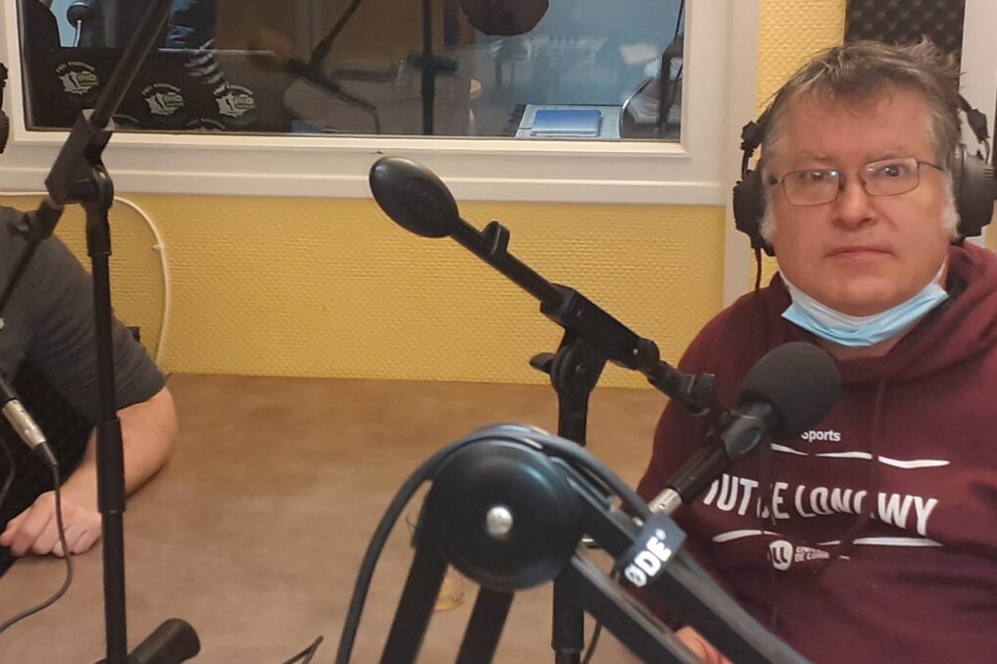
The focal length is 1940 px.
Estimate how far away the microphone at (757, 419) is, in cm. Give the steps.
Edge pixels: (651, 507), (837, 368)
Real span across the line of sight: about 18.1 cm
Span in the image = sqrt((837 - 651)^2 + (507 - 368)^2) = 232 px
Distance from the camera = focal length * real span / span in the image = 1940 * 18.1 / 232 = 151.4 cm
